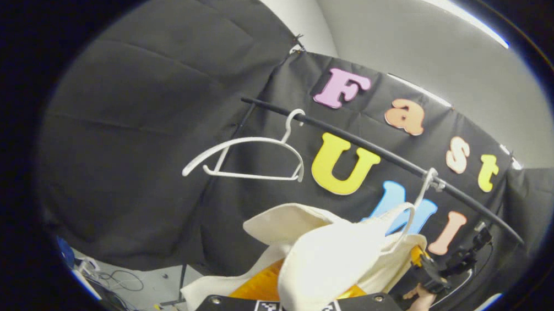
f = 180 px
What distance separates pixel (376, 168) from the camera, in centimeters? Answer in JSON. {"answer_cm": 80.0}
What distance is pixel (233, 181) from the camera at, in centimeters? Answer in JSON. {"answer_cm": 104.1}
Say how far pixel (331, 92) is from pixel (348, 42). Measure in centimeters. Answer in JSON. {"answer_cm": 215.3}
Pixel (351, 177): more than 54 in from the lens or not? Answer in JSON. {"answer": false}
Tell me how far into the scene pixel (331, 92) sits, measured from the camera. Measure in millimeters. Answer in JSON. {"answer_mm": 1032}
